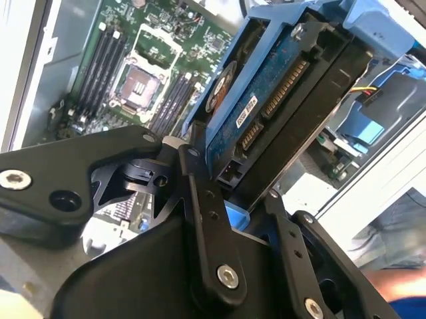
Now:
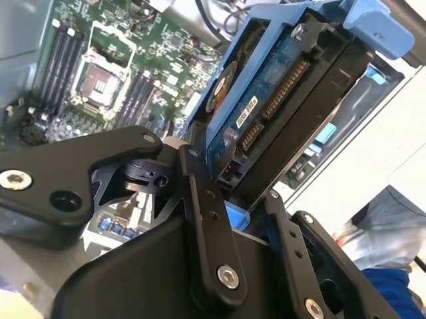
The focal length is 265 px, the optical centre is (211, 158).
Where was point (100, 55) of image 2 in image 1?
[142, 57]
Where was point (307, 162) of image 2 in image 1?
[351, 163]
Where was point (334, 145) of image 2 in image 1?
[380, 146]
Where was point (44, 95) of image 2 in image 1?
[84, 97]
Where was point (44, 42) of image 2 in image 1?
[88, 45]
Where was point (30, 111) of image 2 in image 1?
[70, 113]
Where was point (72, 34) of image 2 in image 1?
[117, 37]
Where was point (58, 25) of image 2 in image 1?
[104, 28]
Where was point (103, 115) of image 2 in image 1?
[140, 117]
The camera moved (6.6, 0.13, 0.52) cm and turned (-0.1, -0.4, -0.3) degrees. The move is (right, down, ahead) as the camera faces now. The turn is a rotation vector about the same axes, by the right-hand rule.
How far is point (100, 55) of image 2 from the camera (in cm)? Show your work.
In image 1: (142, 57)
Lens distortion: small
With the camera's turn undone = (142, 57) rotated by (0.1, 0.4, 0.3) degrees = (144, 56)
Disparity in x = 144 - 100 = 44 px
Pixels from centre = 144 - 211 = -67 px
Depth = (focal length × move right - pixels from centre × move ahead) / disparity = (265 × 6.6 - (-67) × 0.52) / 44 = (1749 - (-34.84)) / 44 = 1783.84 / 44 = 40.5 cm
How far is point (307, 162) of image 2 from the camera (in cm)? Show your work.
In image 1: (351, 163)
Lens distortion: small
With the camera's turn undone = (351, 163) rotated by (0.1, 0.4, 0.3) degrees = (353, 163)
Disparity in x = 353 - 307 = 46 px
Pixels from centre = 353 - 211 = 142 px
Depth = (focal length × move right - pixels from centre × move ahead) / disparity = (265 × 6.6 - 142 × 0.52) / 46 = (1749 - 73.84) / 46 = 1675.16 / 46 = 36.4 cm
